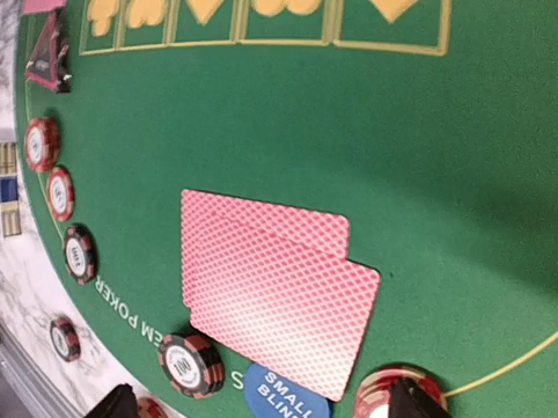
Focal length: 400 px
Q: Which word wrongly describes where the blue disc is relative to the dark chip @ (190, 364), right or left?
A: left
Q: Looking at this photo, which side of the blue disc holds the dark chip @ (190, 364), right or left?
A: left
